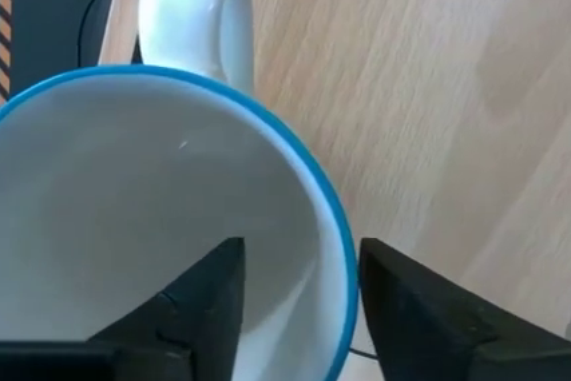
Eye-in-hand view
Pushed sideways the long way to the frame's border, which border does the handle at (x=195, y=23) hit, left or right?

right

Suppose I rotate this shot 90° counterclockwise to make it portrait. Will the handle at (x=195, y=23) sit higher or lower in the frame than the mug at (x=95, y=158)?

higher

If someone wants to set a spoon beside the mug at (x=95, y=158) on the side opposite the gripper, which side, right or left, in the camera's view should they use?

left

